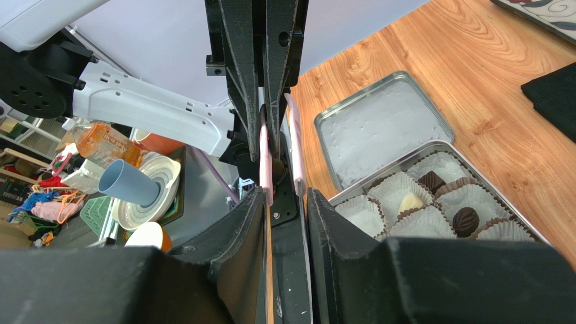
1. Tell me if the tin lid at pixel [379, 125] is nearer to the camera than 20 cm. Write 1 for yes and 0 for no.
0
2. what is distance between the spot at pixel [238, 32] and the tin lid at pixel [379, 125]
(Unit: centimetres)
About 35.4 cm.
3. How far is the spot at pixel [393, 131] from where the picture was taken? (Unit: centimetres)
Its depth is about 46.3 cm.
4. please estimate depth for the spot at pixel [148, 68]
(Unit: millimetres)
Close to 662 mm.
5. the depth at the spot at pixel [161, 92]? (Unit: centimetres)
It's roughly 38.6 cm from the lens.
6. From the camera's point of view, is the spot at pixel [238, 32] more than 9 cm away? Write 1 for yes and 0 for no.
1
